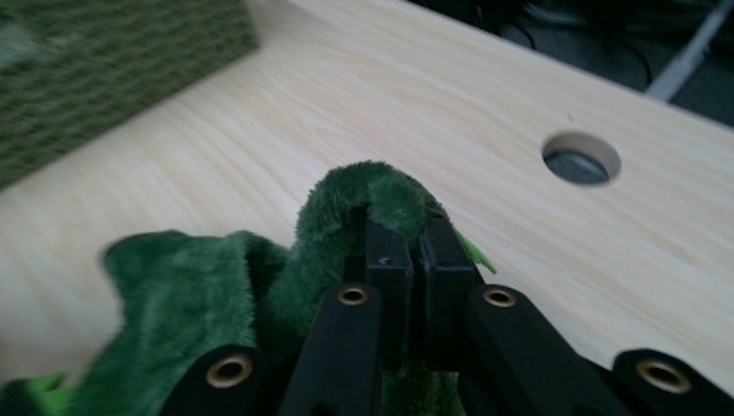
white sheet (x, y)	Not in frame
far object pixel (227,281) vs the woven basket seen at (106,71)	The woven basket seen at (106,71)
